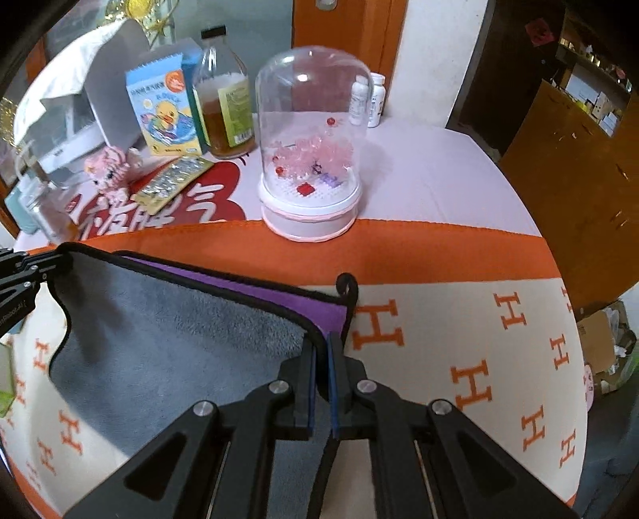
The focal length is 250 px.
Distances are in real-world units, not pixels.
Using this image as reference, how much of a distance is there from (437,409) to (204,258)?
0.231 metres

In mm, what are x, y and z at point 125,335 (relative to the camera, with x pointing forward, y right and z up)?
(172, -184, -57)

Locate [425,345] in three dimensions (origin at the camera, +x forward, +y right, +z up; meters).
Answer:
(0.198, 0.094, -0.064)

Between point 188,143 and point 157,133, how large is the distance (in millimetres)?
65

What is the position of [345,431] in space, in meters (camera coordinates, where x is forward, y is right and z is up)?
(0.065, 0.008, -0.049)

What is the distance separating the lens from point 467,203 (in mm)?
295

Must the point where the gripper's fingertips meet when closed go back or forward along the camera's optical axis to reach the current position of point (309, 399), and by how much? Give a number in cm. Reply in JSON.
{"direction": "back", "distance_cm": 5.5}

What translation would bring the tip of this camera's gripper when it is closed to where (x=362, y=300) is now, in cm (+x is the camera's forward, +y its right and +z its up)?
(8.6, 3.6, 1.3)

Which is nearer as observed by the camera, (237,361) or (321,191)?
(237,361)

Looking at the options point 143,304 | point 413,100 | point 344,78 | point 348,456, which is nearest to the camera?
point 344,78

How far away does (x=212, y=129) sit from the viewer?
25.9 centimetres

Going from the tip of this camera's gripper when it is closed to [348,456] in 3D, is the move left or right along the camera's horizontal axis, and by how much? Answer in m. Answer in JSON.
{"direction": "right", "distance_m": 0.021}

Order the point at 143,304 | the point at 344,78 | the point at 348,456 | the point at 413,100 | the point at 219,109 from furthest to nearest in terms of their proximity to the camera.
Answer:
the point at 413,100 > the point at 219,109 > the point at 143,304 > the point at 348,456 > the point at 344,78

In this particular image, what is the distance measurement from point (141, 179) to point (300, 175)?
0.288 meters

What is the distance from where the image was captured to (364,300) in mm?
216

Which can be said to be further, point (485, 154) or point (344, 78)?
point (485, 154)

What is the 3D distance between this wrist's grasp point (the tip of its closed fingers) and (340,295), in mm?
86

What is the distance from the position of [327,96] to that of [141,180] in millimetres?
323

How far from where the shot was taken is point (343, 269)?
229mm

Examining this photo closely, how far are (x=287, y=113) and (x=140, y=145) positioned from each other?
0.406 meters

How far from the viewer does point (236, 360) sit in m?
0.154

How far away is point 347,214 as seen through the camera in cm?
23.1

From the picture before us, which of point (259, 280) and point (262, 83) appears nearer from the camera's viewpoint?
point (262, 83)

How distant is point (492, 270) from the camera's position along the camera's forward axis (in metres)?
0.242

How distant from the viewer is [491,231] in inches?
10.76

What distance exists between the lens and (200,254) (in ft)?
0.747

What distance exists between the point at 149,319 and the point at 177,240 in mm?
97
